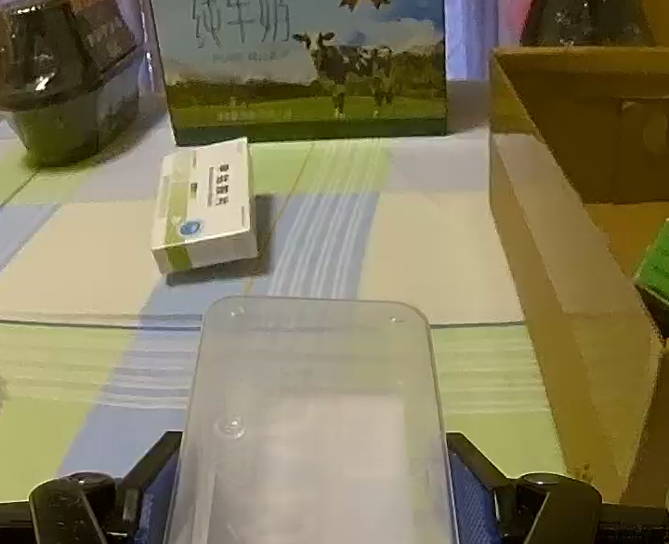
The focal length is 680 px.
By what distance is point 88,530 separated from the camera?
0.263 feet

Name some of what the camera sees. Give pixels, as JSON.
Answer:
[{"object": "empty clear tray", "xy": [316, 457]}]

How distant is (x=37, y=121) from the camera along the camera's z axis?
0.632 m

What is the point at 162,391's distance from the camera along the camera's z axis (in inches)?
15.52

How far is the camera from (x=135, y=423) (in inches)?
14.63

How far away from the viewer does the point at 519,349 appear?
0.400m

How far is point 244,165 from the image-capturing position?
520 millimetres

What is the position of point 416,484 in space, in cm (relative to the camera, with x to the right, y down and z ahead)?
(1.5, 3.8, 12.1)

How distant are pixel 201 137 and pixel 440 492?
0.607 m

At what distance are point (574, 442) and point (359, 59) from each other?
431 mm

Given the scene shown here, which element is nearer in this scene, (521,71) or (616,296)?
(616,296)

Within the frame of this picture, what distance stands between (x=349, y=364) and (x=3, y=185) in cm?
62.7

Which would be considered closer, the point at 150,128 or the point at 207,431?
the point at 207,431

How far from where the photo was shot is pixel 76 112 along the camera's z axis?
0.644 m

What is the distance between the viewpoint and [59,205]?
608 millimetres

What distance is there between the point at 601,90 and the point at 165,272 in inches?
13.39

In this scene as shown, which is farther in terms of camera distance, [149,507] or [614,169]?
[614,169]

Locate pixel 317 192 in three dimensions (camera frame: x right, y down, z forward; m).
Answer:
(-0.014, -0.067, 0.583)
